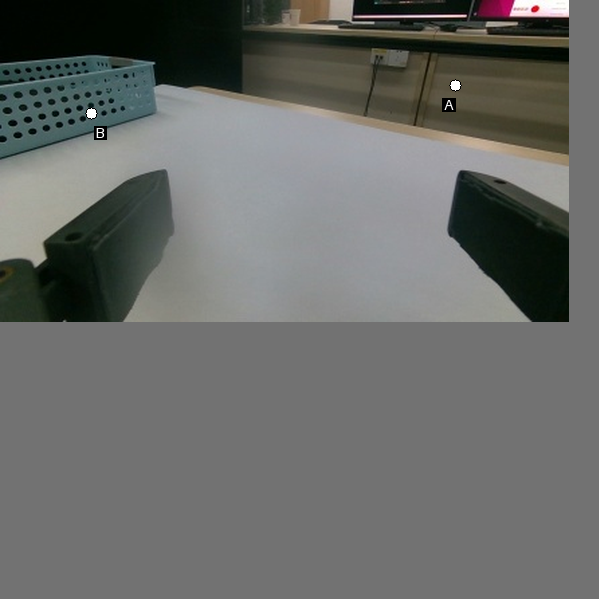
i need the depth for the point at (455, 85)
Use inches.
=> 52.5 in
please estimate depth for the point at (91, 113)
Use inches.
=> 16.4 in
